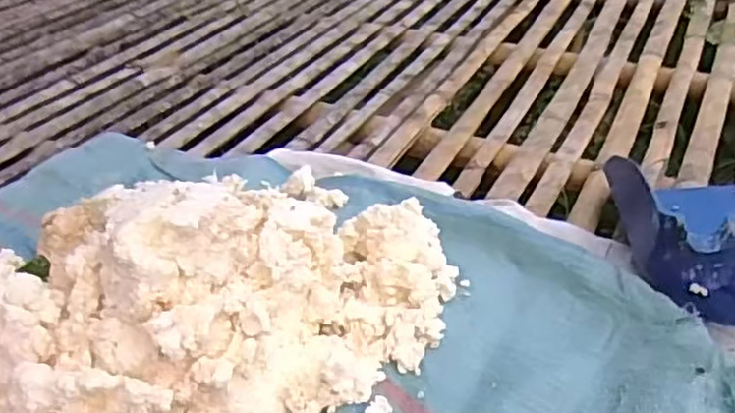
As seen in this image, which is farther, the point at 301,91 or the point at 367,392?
the point at 301,91

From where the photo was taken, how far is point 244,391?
0.700 meters

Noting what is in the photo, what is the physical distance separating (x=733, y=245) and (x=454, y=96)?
66.5 centimetres

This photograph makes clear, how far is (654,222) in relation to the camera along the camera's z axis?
780mm

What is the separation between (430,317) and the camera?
79.5cm

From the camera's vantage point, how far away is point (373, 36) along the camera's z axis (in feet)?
5.152

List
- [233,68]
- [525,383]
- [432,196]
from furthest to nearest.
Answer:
[233,68], [432,196], [525,383]

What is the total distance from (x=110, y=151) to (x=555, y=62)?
0.884 m

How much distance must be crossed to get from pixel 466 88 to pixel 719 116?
17.10 inches

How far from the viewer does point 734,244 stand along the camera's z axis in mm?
756

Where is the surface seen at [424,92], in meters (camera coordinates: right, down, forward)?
(0.106, -0.214, 1.350)

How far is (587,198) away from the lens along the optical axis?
104.3 cm

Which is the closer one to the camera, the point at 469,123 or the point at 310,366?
the point at 310,366

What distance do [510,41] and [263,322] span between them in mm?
1032

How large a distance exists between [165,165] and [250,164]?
140mm

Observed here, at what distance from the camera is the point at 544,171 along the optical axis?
1111 millimetres

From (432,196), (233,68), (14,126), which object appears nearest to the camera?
(432,196)

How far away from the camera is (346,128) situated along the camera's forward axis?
124.6cm

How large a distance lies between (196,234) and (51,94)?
2.835 ft

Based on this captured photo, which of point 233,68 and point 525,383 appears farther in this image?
point 233,68

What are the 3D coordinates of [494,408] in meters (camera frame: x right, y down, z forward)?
(0.133, 0.215, 0.723)

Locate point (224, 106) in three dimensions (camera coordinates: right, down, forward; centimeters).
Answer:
(-27.6, -18.8, 131.5)

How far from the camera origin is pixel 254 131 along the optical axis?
1.235 m
